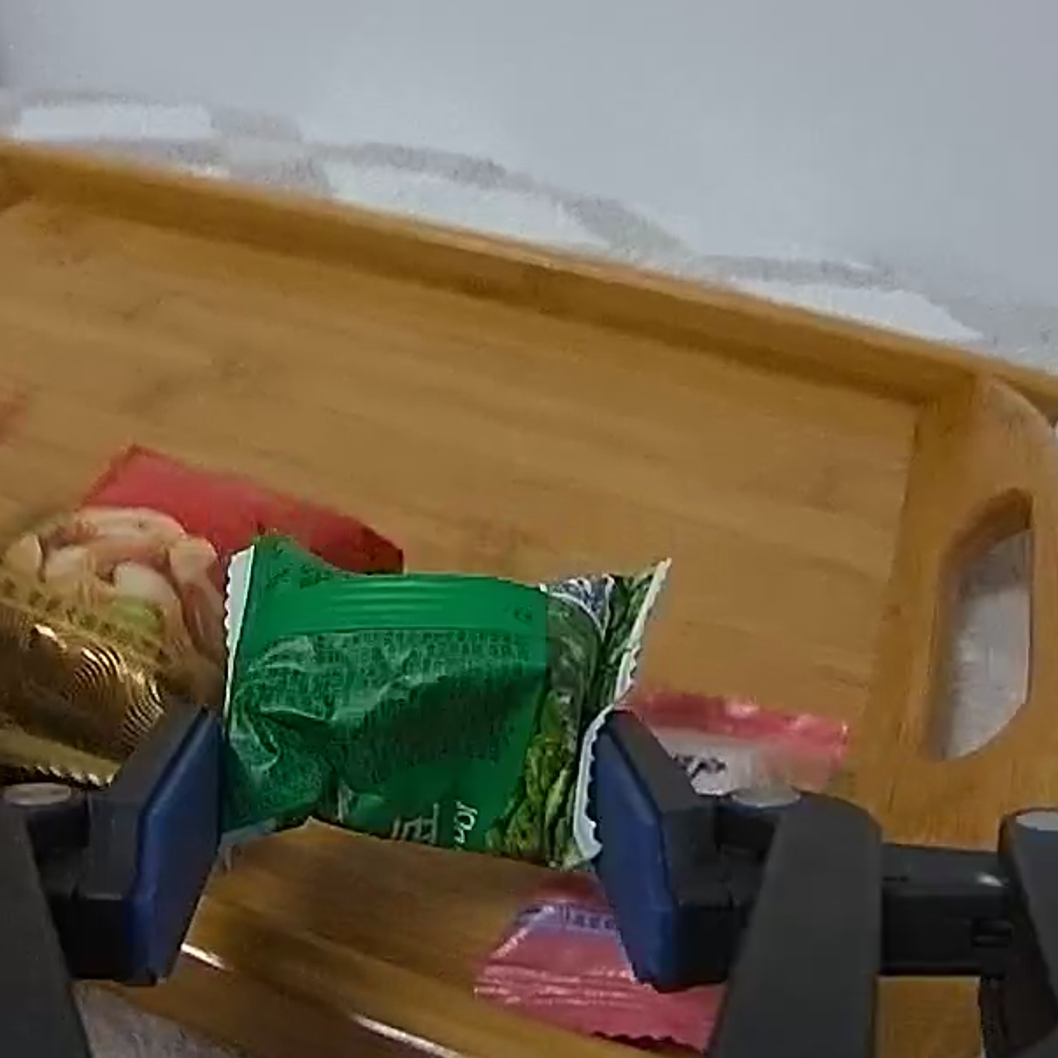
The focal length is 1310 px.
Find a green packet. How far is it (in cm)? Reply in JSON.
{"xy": [385, 706], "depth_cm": 14.2}
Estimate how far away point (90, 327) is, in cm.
35.1
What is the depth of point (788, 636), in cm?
25.3
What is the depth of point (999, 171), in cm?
50.6
